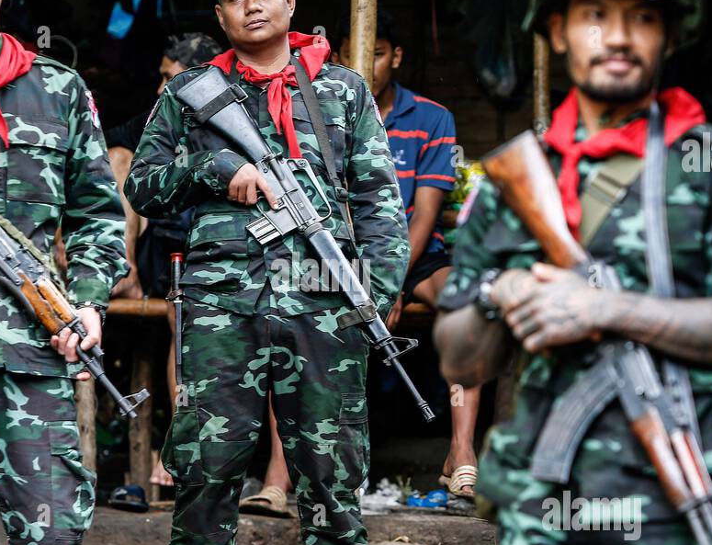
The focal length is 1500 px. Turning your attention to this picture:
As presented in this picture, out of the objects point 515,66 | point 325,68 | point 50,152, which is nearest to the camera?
point 50,152

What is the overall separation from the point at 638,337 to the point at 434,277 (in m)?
4.85

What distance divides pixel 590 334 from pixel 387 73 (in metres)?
4.78

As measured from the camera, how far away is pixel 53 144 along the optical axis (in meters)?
4.33

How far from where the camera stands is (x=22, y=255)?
4.18 metres

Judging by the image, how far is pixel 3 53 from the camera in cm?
434

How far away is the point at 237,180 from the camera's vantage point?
4.92m

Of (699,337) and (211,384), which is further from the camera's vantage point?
(211,384)

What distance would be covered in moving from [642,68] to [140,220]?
5.51 meters

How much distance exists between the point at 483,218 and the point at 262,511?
15.0 ft

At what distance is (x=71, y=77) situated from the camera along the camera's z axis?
4459 millimetres

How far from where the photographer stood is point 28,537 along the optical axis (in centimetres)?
404

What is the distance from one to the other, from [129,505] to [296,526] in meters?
0.93

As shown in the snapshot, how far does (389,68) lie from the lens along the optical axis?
24.7ft

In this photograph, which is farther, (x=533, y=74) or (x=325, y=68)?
(x=533, y=74)

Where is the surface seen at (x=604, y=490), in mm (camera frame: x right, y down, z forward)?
(476, 418, 2885)

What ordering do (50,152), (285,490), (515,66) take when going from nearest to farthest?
1. (50,152)
2. (285,490)
3. (515,66)

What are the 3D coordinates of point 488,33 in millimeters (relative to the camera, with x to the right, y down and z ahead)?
(798, -1441, 9142)

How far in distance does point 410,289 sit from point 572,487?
190 inches

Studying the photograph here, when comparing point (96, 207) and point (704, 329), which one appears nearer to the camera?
point (704, 329)

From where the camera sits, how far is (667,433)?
9.27 ft

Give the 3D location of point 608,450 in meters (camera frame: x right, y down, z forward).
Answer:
(0.49, 0.34, 2.90)

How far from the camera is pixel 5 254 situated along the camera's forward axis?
4138mm
